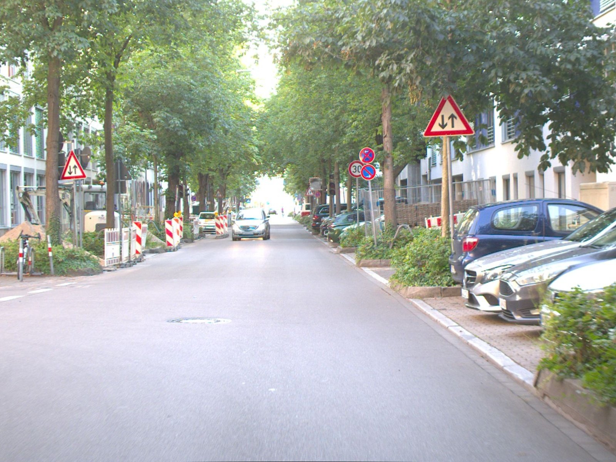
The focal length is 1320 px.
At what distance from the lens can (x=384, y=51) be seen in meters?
22.1

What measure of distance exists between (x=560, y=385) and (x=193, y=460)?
3.43 metres

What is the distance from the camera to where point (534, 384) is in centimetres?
1124

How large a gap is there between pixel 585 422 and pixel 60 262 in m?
24.0

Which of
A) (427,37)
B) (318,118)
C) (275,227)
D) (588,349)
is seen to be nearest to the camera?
(588,349)

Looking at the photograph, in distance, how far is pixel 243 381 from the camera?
36.7 feet

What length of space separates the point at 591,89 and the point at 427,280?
4.10 m

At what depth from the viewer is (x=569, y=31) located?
70.0 feet

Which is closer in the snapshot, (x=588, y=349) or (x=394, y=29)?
(x=588, y=349)

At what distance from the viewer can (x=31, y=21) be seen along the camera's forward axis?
28626 mm

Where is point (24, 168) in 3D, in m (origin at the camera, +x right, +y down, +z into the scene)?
(-12.24, -2.70, 56.70)

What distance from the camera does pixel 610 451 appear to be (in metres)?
8.41

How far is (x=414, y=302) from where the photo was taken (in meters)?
20.8

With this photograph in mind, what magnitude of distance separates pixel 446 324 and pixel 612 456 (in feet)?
29.2

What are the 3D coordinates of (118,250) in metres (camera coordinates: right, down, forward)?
(-5.02, 0.52, 34.99)

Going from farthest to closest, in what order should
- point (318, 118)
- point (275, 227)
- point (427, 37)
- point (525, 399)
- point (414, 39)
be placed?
point (275, 227), point (318, 118), point (414, 39), point (427, 37), point (525, 399)

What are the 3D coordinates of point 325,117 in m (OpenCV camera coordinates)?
(0.71, -4.66, 54.43)

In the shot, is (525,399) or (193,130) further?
(193,130)

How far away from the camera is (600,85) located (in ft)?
70.9

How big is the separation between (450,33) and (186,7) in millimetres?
13541

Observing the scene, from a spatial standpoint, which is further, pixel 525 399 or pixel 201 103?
pixel 201 103

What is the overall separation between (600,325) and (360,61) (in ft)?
44.2

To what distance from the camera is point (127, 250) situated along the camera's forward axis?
36.3m
